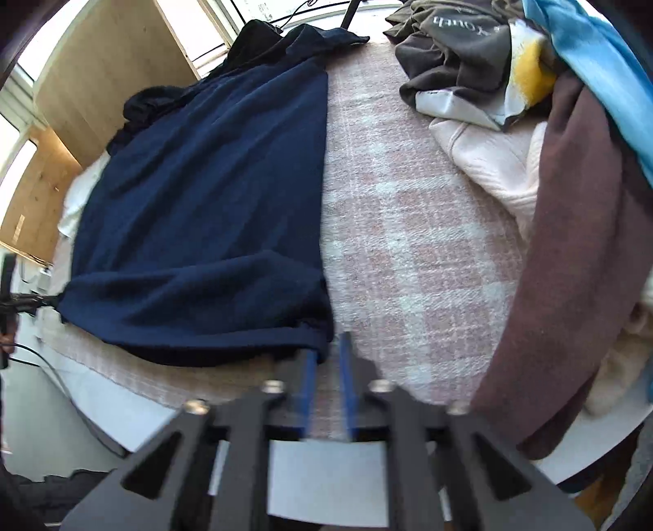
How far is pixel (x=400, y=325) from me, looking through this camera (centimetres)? 12.7 cm
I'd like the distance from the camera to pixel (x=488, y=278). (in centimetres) 12.1 cm
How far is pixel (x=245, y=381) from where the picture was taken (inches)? 5.5 in
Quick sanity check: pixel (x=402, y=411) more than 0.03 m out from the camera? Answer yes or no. yes
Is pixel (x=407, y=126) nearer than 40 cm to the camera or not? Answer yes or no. yes
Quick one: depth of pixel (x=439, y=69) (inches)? 5.0 in
